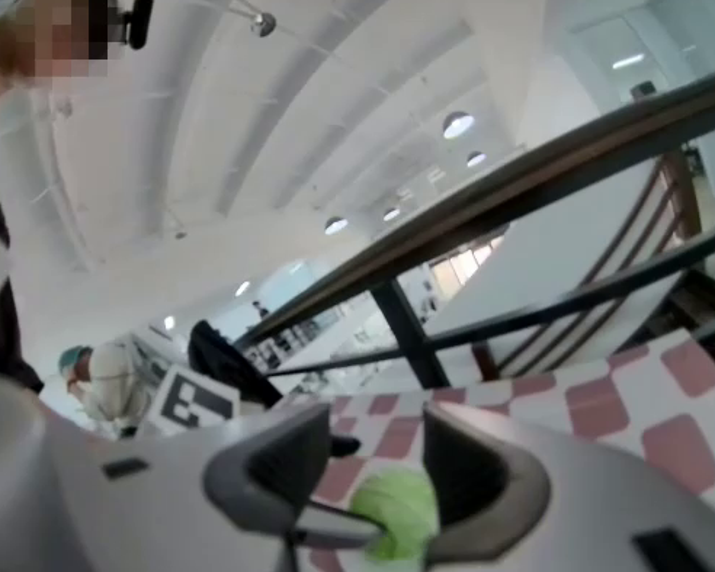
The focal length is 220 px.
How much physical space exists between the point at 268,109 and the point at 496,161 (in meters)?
6.129

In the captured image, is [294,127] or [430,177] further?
[430,177]

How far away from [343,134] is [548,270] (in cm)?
456.3

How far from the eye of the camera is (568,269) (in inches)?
50.89

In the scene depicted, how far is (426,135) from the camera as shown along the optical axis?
5322 millimetres

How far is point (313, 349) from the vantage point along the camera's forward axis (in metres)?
5.426

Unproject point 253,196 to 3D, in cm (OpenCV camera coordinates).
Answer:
(-246.3, -212.9, 480.2)

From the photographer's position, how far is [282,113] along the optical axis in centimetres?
290.8

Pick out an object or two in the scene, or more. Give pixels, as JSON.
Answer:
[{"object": "cabbage", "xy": [394, 511]}]

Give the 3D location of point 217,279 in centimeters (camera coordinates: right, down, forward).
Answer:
(-308.2, -17.1, 440.6)

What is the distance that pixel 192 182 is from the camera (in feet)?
10.671

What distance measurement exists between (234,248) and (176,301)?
68.01 inches

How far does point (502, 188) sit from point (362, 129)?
522.5 cm

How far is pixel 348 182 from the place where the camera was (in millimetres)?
6160

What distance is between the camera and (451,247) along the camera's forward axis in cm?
36.7

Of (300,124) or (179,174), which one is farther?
(300,124)

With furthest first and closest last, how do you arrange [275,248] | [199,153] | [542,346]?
[275,248]
[199,153]
[542,346]

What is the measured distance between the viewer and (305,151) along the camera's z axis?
4401 mm
